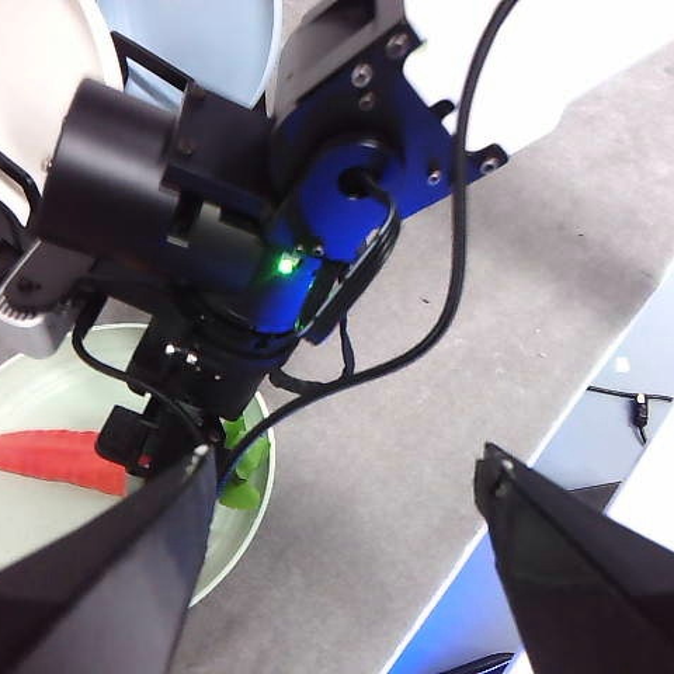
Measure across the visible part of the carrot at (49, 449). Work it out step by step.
Real size ≈ 2.8 cm
Edges: (43, 478), (54, 430)
Size in pixels = sqrt((54 - 43)^2 + (478 - 430)^2) = 49 px
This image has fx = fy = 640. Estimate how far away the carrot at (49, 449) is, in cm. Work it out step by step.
Depth = focal length * real size / size in pixels = 640 * 2.8 / 49 = 36.6 cm
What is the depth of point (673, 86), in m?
0.647
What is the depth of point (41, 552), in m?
0.088
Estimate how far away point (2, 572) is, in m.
0.084
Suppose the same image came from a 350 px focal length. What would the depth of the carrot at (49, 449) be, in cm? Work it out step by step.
Depth = focal length * real size / size in pixels = 350 * 2.8 / 49 = 20.0 cm
